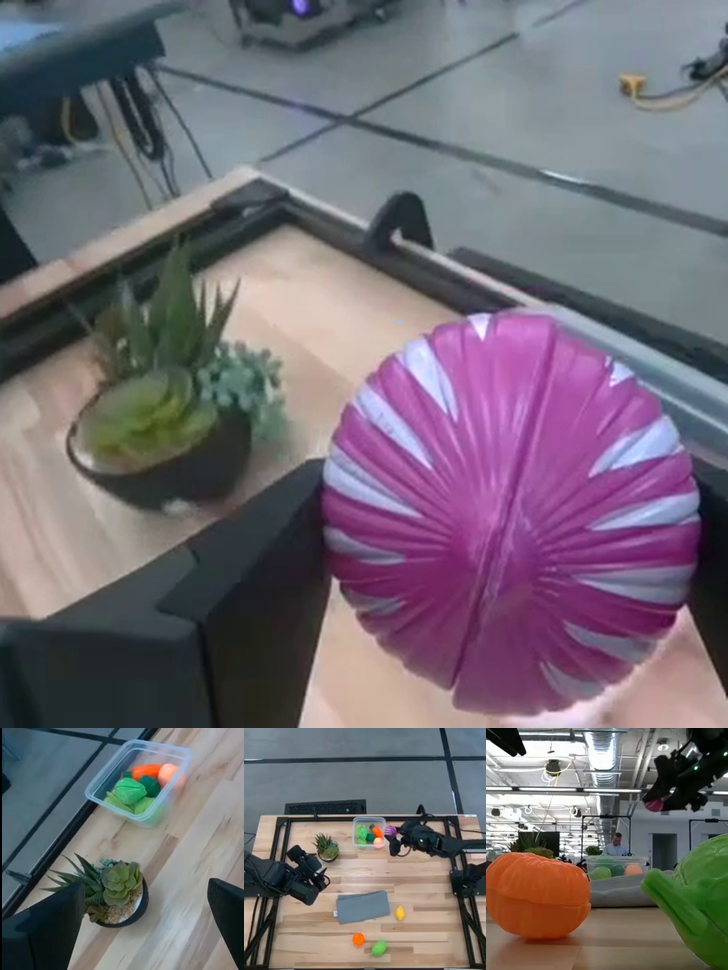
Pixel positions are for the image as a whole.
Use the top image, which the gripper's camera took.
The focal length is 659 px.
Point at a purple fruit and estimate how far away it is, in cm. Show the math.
Position in the image: (510, 504)
Opposite edges: (355, 393), (670, 634)
Size in the image = sqrt((670 - 355)**2 + (634 - 393)**2) = 397 px
Actual size ~ 5.4 cm
Depth = focal length * actual size / size in the image = 659 * 5.4 / 397 = 9.0 cm
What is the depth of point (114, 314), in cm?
37.5
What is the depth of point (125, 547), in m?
0.381
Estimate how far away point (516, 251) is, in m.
2.097
